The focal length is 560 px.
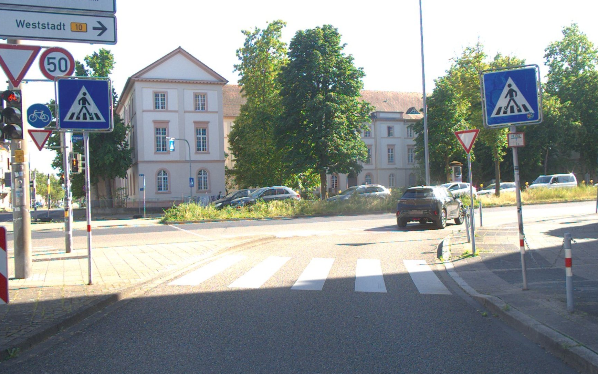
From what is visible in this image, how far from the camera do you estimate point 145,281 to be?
30.4 feet

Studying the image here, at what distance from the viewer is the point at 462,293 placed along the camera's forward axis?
8.51 metres

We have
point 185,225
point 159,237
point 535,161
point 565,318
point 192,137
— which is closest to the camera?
point 565,318

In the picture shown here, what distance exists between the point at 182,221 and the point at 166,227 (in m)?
1.62

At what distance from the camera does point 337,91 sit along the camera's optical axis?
51.6 metres

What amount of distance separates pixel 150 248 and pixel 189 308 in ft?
26.4

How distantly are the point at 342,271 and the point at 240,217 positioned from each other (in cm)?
1683

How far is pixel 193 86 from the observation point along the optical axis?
57.3m

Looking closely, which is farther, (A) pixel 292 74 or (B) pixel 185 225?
(A) pixel 292 74

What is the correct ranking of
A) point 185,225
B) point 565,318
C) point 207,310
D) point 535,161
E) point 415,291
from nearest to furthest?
point 565,318 → point 207,310 → point 415,291 → point 185,225 → point 535,161

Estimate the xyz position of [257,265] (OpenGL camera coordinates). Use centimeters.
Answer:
(-84, -152, -1124)

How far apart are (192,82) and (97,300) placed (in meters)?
51.5

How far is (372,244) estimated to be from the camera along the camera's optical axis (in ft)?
50.7

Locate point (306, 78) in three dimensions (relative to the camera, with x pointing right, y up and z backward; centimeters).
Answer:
(70, 963, -5158)

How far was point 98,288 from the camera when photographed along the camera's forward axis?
8.33m

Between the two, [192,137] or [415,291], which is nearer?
[415,291]

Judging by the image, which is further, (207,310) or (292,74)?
(292,74)

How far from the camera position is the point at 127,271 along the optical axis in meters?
10.5

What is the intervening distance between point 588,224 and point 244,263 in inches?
503

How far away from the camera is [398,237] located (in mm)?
17528

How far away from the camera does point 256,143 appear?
200 feet

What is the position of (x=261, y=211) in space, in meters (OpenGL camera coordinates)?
(-1.91, -1.20, -28.29)

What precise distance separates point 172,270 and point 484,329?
20.2 feet
